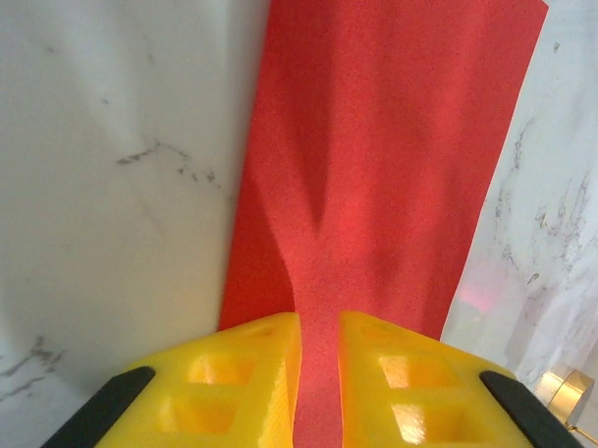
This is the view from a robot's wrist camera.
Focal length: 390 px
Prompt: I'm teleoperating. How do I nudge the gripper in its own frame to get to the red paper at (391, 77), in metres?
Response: right 0.02, up 0.06, forward 0.02

